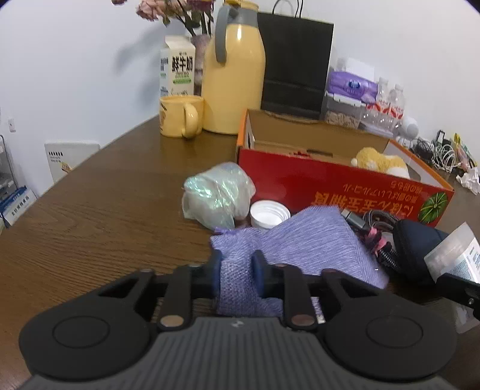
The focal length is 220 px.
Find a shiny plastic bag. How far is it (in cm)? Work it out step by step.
Pixel: (217, 195)
Edge pixels: (184, 214), (253, 184)
Span in pixels = sqrt((253 - 184)^2 + (214 - 184)^2) = 75 px
True span: about 7.1 cm
Depth = focal length * true span / span in pixels = 220 * 7.1 / 75 = 20.8 cm
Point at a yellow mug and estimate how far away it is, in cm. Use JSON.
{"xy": [182, 111], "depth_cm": 40.4}
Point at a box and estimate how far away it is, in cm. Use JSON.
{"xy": [177, 54], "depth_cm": 45.1}
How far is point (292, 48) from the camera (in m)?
0.47
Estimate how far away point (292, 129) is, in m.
0.41
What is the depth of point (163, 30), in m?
0.55
